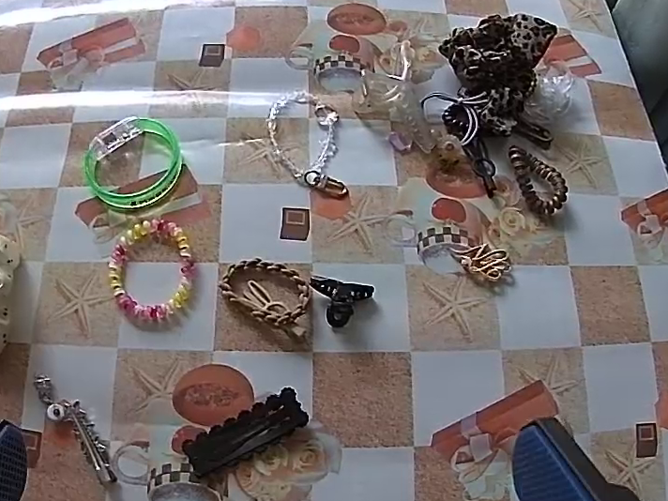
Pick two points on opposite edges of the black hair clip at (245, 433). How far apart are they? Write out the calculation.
Actual size ≈ 7.9 cm
Endpoints: (190, 464), (299, 405)
Size in pixels = √((299 − 190)² + (464 − 405)²) = 124 px
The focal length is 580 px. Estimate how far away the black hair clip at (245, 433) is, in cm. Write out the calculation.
Depth = focal length × actual size / size in pixels = 580 × 7.9 / 124 = 37.0 cm
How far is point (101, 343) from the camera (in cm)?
38.4
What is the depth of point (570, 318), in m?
0.381
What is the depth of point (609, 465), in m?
0.337
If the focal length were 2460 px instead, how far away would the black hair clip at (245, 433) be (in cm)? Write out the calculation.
Depth = focal length × actual size / size in pixels = 2460 × 7.9 / 124 = 156.7 cm
